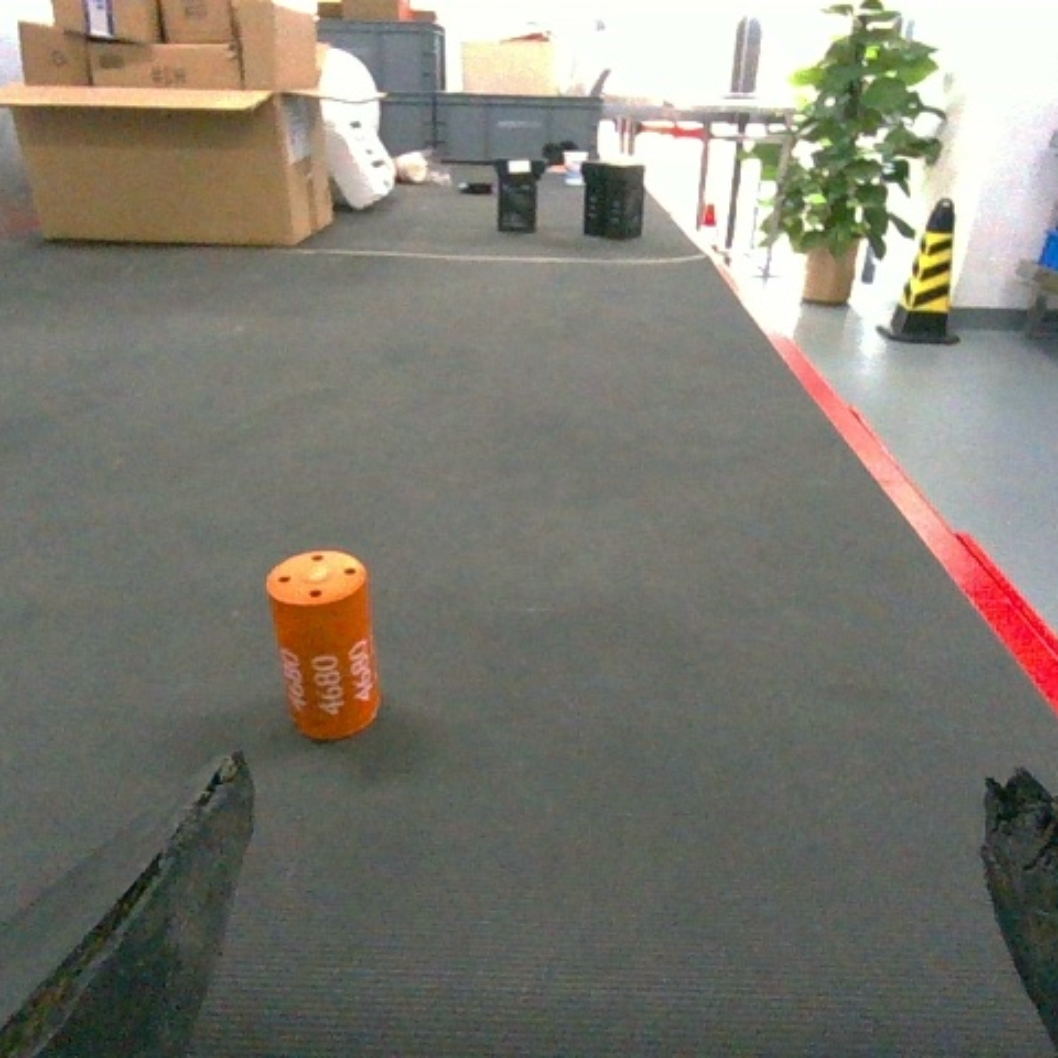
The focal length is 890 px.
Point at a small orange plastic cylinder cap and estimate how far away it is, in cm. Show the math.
Pixel: (316, 589)
Edges: (314, 551), (334, 740)
Size in pixels = sqrt((334 - 314)^2 + (740 - 551)^2) = 190 px
Physical size: about 8.9 cm
Depth = focal length * physical size / size in pixels = 890 * 8.9 / 190 = 41.7 cm
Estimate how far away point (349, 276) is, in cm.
133.9
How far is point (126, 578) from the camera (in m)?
0.546
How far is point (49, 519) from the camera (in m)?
0.616
